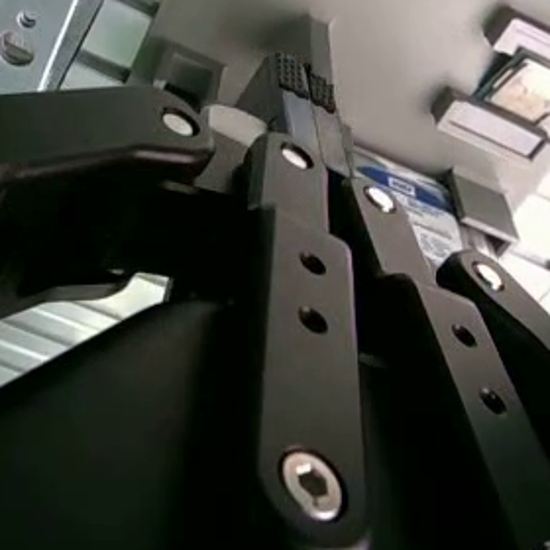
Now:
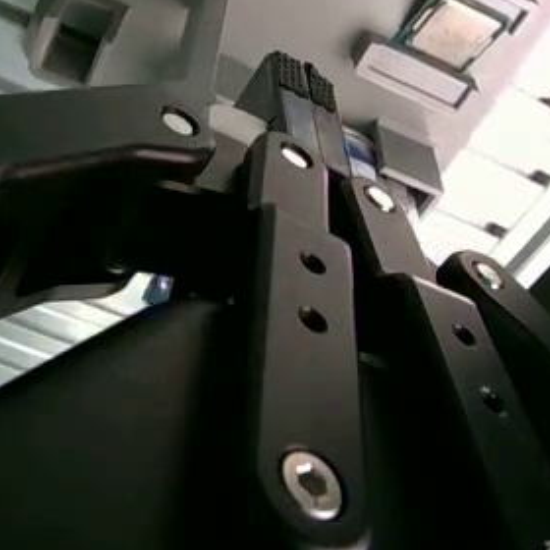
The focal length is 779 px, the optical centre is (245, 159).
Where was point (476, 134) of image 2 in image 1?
[544, 181]
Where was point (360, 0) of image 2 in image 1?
[445, 61]
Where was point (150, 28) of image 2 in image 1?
[243, 84]
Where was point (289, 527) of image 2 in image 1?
on the gripper
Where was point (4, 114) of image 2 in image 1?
on the gripper
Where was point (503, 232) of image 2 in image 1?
out of view
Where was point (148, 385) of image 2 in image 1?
on the gripper
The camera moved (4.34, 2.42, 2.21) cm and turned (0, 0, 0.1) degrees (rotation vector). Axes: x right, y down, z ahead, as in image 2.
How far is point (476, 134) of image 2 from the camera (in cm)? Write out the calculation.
Match in image 1: (544, 181)
Lens distortion: small
Corrected for the turn = (544, 181) rotated by (0, 0, -0.1) degrees = (544, 180)
Parallax in x = 544 - 476 = 68 px
Pixels from centre = 544 - 245 = 299 px
Depth = (focal length · move right - pixels from centre · move ahead) / parallax = (779 · 4.34 - 299 · 2.21) / 68 = (3380.86 - 660.79) / 68 = 2720.07 / 68 = 40.0 cm
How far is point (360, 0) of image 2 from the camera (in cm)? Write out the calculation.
Match in image 1: (445, 61)
Lens distortion: small
Corrected for the turn = (445, 61) rotated by (0, 0, -0.1) degrees = (445, 61)
Parallax in x = 445 - 360 = 85 px
Pixels from centre = 445 - 245 = 200 px
Depth = (focal length · move right - pixels from centre · move ahead) / parallax = (779 · 4.34 - 200 · 2.21) / 85 = (3380.86 - 442) / 85 = 2938.86 / 85 = 34.6 cm
